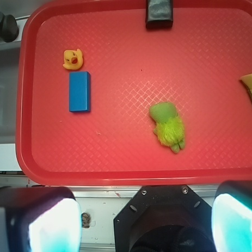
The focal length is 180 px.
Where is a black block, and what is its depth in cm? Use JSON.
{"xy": [159, 13], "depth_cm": 26.5}
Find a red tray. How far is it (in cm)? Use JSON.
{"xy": [215, 158], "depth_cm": 27.0}
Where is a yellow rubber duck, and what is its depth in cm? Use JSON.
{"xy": [73, 58], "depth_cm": 27.0}
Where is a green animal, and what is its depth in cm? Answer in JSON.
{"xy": [167, 126], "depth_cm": 25.3}
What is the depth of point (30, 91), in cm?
28.2
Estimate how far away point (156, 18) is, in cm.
26.6
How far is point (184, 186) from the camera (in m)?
0.26
